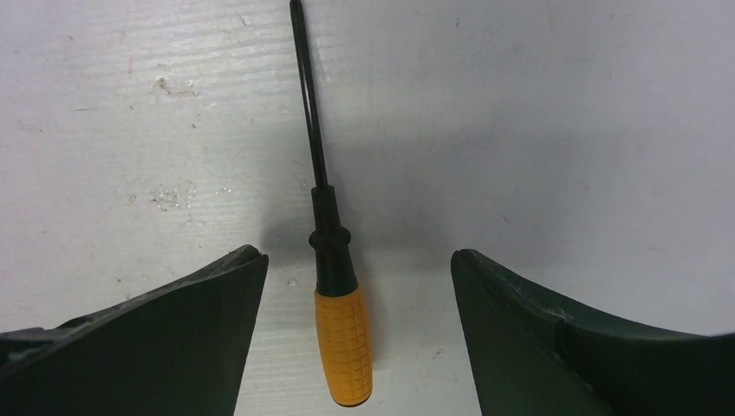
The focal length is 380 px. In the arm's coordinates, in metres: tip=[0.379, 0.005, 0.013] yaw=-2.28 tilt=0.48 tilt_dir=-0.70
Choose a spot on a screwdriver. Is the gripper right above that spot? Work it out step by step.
Screwdriver: pixel (343, 329)
Where the gripper would land: (357, 244)
Offset right in the image: about -0.004 m
Offset up in the image: about -0.029 m
Image right, in the arm's axes = (cos(yaw), sin(yaw)) = (cos(-2.28), sin(-2.28)) = (-0.651, -0.759)
Image up, in the arm's axes = (-sin(yaw), cos(yaw)) = (0.759, -0.651)
Move = offset right * image right + offset up * image up = -0.004 * (-0.651, -0.759) + (-0.029) * (0.759, -0.651) = (-0.019, 0.022) m
Target = tip + move = (0.379, 0.005) + (-0.019, 0.022) = (0.360, 0.027) m
Length of the move = sqrt((-0.019)^2 + 0.022^2) = 0.029 m
Lined up (within 0.02 m)? 0.029 >= 0.02, so no
